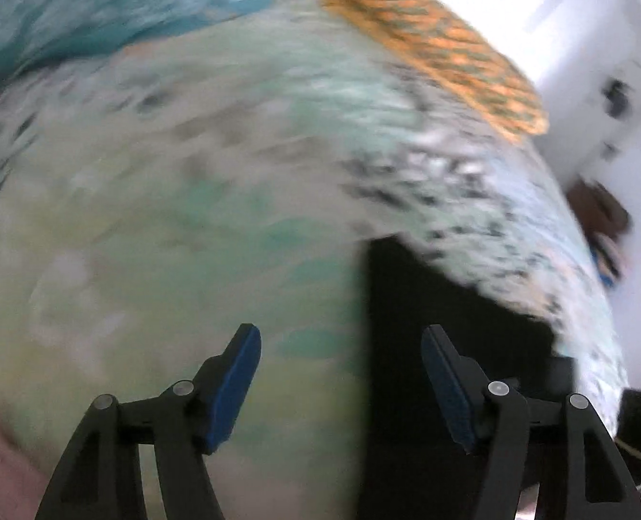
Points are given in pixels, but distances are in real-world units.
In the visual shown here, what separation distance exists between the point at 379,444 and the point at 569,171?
321.6 cm

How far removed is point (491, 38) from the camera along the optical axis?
4.622 feet

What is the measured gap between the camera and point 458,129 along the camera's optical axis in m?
0.659

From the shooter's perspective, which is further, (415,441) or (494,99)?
(494,99)

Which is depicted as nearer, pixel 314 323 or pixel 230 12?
pixel 314 323

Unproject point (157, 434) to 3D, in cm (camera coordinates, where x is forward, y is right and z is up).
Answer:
(5.4, -4.0, -4.2)

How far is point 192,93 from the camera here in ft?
0.996

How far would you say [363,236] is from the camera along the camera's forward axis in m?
0.304

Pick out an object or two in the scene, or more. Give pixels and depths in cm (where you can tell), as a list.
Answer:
- orange patterned pillow (440,50): 76.7 cm
- black pants (408,398): 21.9 cm
- blue patterned cloth (104,12)

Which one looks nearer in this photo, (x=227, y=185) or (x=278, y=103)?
(x=227, y=185)

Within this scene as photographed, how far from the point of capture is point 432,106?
26.30 inches

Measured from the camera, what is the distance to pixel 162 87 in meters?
0.285

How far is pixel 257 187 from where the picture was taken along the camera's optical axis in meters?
0.275

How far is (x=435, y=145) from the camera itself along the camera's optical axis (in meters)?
0.522

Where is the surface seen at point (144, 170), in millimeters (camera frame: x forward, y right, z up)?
(225, -162, 80)

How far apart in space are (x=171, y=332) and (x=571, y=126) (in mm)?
3608

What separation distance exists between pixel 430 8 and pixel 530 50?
1582mm

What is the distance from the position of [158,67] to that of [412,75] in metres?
0.783
